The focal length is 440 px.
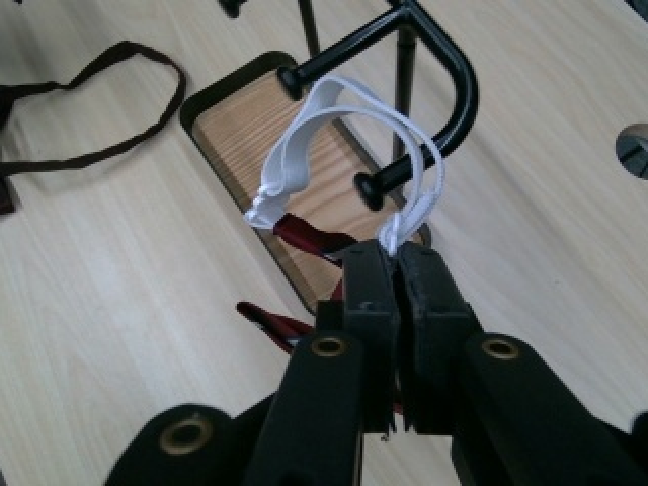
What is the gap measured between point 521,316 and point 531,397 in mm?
277

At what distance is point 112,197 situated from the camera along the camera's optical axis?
351 mm

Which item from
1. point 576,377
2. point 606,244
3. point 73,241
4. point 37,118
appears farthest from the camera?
point 37,118

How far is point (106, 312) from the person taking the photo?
0.33m

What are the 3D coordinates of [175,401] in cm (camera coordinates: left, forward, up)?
(10.2, 30.7, -11.0)

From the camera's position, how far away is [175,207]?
0.34 meters

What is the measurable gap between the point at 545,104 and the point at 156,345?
1.161 feet

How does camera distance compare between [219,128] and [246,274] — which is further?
[219,128]

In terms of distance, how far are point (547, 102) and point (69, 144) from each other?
0.39 metres

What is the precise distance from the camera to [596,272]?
0.31m

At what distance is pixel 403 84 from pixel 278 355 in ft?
0.66

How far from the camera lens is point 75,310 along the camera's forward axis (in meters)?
0.33

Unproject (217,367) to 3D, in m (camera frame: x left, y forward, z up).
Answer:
(0.074, 0.311, -0.087)

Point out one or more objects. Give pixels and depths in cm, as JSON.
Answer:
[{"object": "end hook", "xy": [466, 88], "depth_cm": 14.0}]

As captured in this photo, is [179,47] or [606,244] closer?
[606,244]

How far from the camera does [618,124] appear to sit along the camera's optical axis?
34.1 cm

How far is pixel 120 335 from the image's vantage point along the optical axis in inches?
12.66

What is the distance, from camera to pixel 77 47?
1.281 ft
